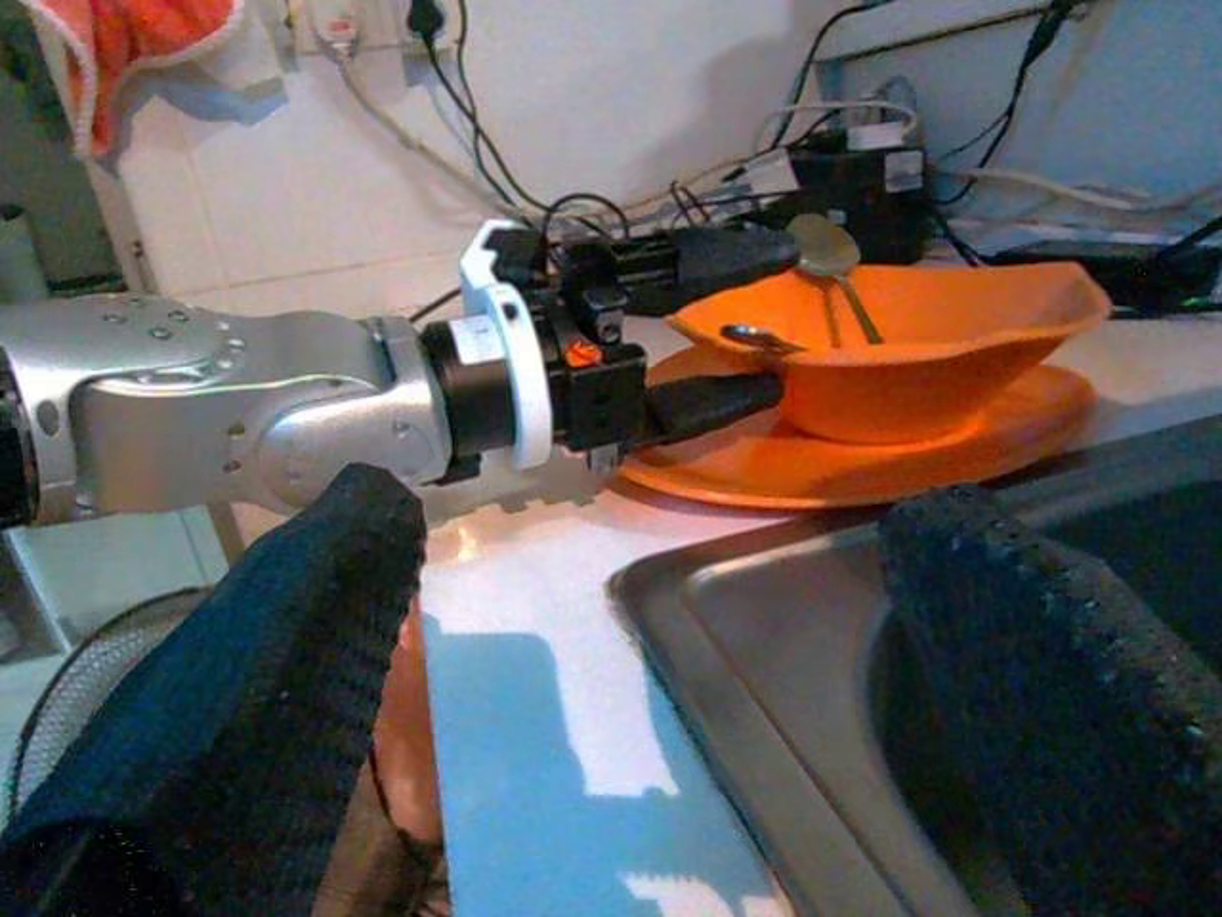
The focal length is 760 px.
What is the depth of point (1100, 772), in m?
0.064
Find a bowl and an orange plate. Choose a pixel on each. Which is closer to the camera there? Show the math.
Bowl: at (892, 386), depth ~ 28.2 cm
Orange plate: at (757, 463), depth ~ 32.9 cm
Comparison: 28.2 < 32.9
Answer: bowl
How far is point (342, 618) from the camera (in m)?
0.075
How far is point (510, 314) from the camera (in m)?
0.252
